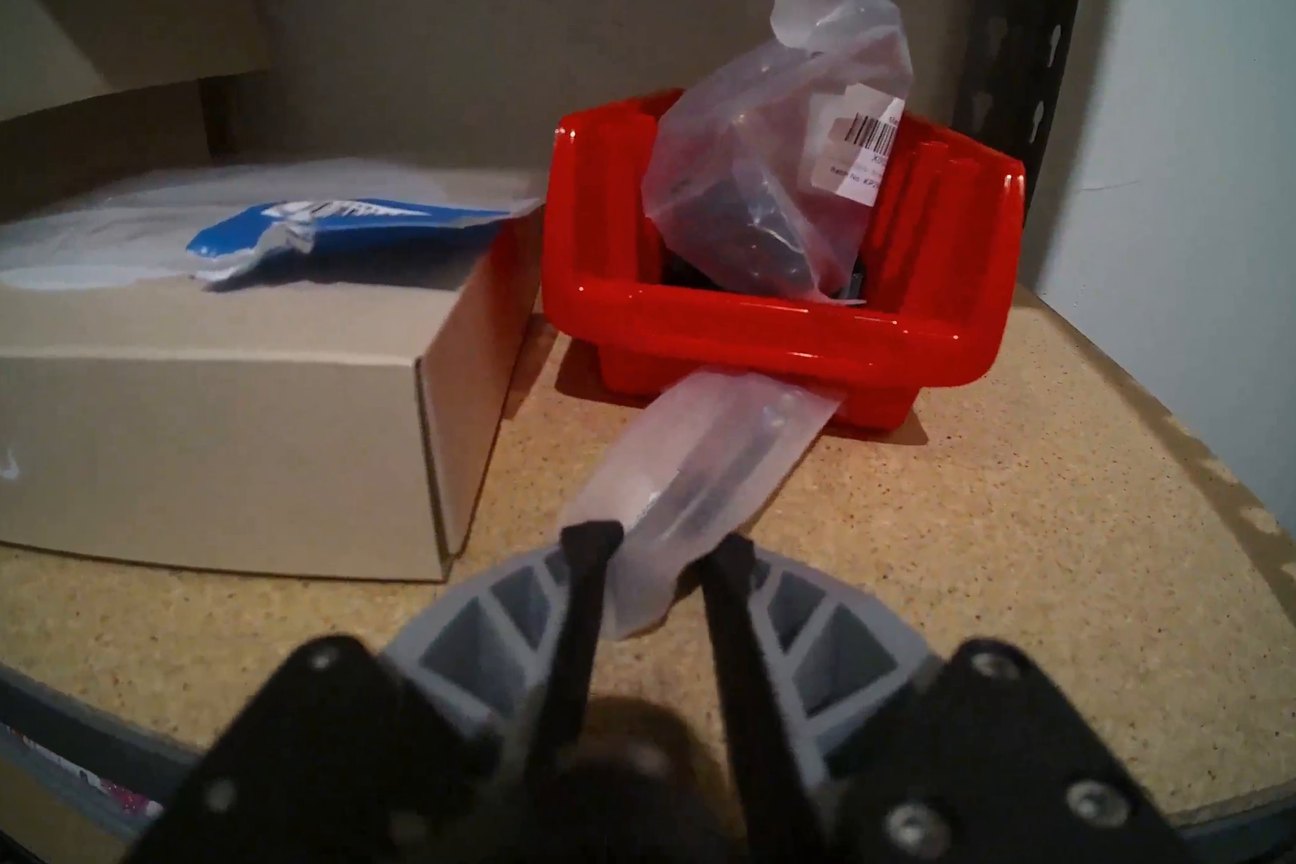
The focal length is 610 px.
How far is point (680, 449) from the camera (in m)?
0.130
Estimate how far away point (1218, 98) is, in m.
0.296
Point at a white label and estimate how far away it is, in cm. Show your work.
Position in the image: (858, 124)
Edges: (832, 192), (864, 85)
Apparent span = sqrt((864 - 832)^2 + (192 - 85)^2) = 112 px
Actual span ≈ 2.9 cm
Depth = focal length * actual span / apparent span = 610 * 2.9 / 112 = 15.8 cm
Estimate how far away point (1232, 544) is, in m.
0.127
